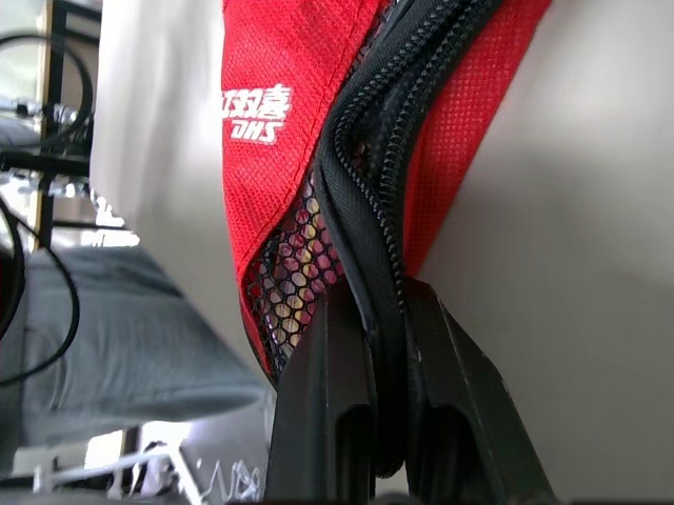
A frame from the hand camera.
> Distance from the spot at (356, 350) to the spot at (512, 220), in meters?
0.049 meters.
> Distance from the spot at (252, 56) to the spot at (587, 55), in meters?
0.094 meters.
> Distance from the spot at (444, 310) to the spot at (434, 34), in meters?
0.051 meters.
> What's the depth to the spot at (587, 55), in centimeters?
8.0 centimeters.
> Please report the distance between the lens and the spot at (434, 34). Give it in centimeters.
7.7 centimeters.
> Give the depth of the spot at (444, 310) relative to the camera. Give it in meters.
0.075 meters.
